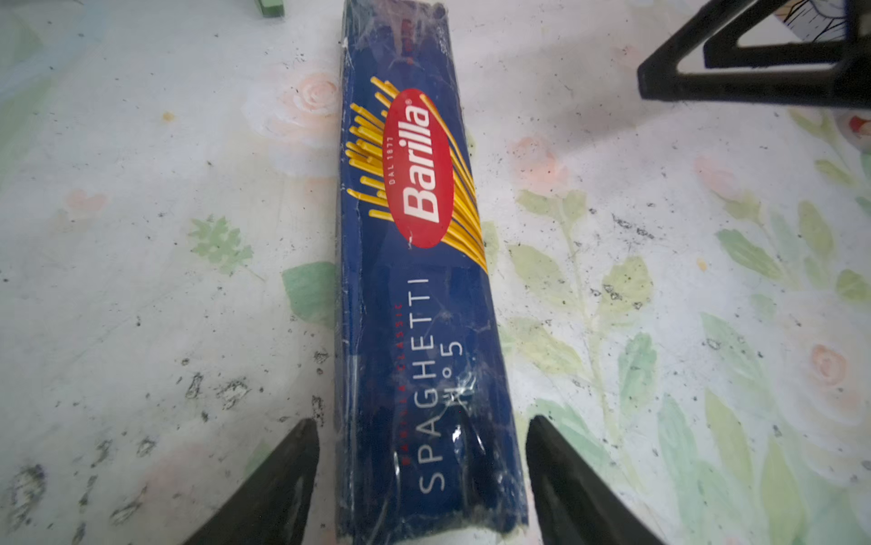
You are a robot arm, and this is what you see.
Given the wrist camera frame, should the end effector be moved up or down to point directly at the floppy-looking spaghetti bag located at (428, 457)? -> Direction: down.
